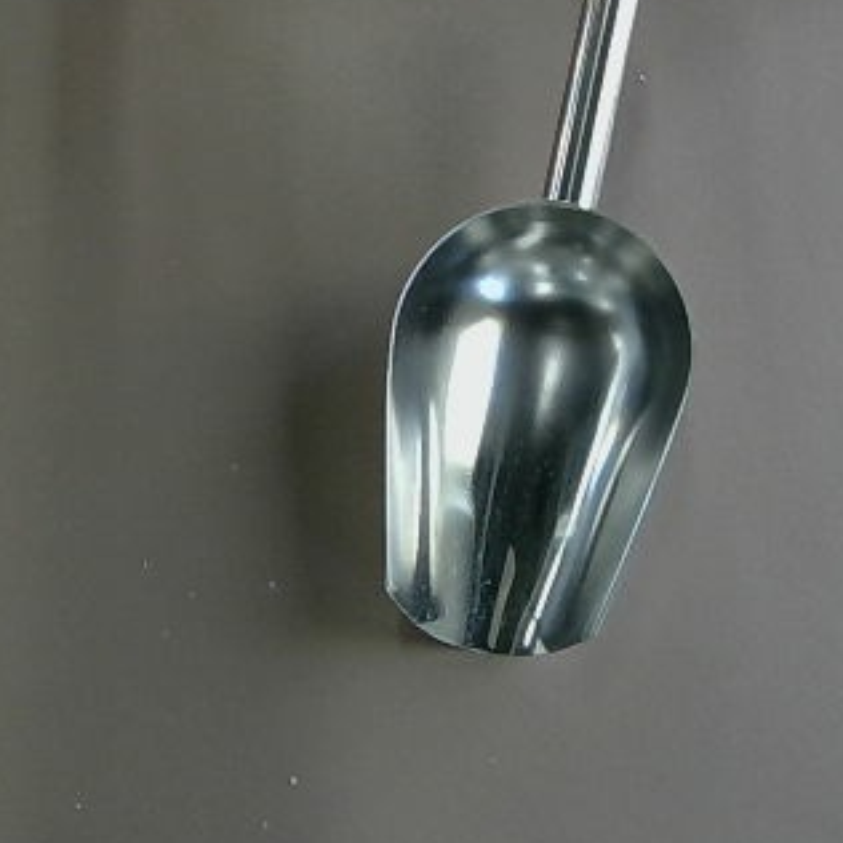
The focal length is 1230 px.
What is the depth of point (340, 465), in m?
0.423
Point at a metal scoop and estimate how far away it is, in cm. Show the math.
Pixel: (542, 345)
Opposite edges: (404, 293), (678, 293)
Size in pixels = 678 - 404 = 274 px
Real size ≈ 8.7 cm
Distance = focal length × real size / size in pixels = 1230 × 8.7 / 274 = 39.1 cm
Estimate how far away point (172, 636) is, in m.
0.412
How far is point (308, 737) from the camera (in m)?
0.404
